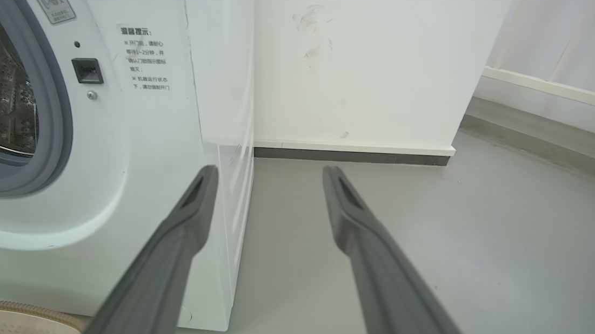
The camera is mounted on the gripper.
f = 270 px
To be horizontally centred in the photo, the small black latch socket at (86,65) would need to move right.
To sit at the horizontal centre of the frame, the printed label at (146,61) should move right.
